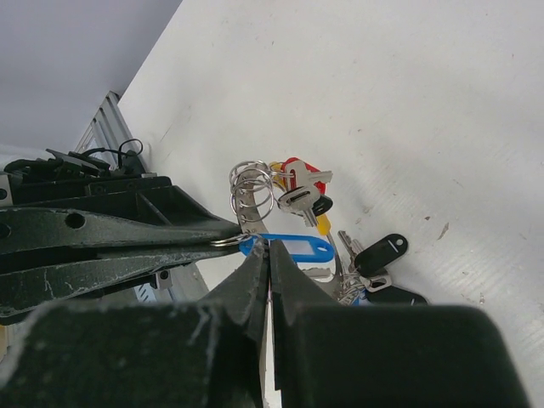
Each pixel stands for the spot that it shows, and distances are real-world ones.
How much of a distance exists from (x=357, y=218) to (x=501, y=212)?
0.11 metres

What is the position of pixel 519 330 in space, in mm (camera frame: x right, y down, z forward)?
(168, 84, 223)

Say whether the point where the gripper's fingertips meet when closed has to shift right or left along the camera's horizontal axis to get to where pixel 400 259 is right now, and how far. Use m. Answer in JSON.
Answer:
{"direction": "right", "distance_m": 0.109}

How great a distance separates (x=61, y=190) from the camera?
0.20 m

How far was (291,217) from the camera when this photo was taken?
1.168ft

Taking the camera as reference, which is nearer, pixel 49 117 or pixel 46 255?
pixel 46 255

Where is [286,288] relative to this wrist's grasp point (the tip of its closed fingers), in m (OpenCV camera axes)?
(0.005, 0.004, -0.061)

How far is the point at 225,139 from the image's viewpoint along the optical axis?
1.471ft

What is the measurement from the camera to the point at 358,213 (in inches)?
12.23

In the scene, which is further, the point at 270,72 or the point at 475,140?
the point at 270,72

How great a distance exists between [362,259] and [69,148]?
0.73 metres

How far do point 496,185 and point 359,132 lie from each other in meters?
0.13

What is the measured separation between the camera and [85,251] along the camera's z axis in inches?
6.61

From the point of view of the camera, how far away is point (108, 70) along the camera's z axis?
0.68 metres

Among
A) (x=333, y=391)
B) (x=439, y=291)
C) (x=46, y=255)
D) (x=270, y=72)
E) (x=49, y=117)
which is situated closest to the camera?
(x=333, y=391)

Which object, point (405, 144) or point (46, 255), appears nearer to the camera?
point (46, 255)

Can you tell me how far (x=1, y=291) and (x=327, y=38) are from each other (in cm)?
37.9

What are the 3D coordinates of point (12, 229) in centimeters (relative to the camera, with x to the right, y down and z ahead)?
(-12.4, 1.1, 15.6)

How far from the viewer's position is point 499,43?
27.1 cm

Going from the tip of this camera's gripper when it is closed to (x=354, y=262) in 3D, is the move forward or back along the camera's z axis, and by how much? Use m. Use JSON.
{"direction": "forward", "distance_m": 0.151}

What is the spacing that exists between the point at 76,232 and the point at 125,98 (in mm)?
585

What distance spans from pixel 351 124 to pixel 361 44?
0.09m

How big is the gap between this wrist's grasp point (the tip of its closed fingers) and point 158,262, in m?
0.06

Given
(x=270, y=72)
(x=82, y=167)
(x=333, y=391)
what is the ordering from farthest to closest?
(x=270, y=72) → (x=82, y=167) → (x=333, y=391)

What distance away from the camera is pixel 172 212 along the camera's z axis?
0.20 meters

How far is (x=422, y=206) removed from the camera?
10.94 inches

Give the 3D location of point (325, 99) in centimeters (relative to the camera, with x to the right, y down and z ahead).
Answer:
(5.8, -11.8, 36.4)
